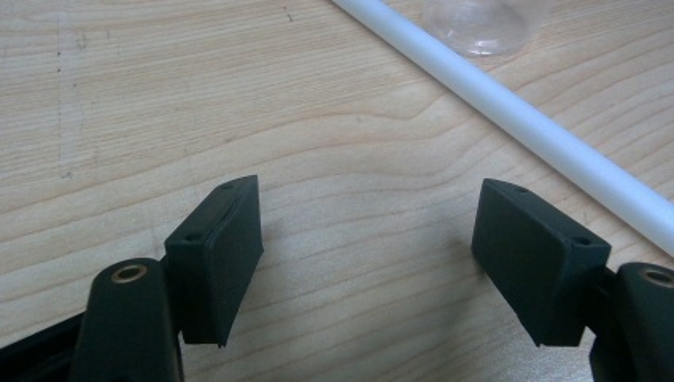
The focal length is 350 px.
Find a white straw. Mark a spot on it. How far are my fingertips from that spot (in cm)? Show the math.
Where the fingertips would meet: pixel (368, 211), depth ~ 11.2 cm
White straw: pixel (614, 187), depth ~ 10.7 cm
Ahead = object depth - fingertip depth = 10.7 - 11.2 = -0.5 cm
Right of the fingertips ~ 7.7 cm
Down from the fingertips ~ -0.8 cm
Distance = sqrt(ahead**2 + right**2 + down**2) = sqrt((-0.5)**2 + 7.7**2 + (-0.8)**2) = 7.8 cm
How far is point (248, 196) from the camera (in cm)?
8.2
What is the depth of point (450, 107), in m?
0.131
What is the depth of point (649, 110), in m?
0.132
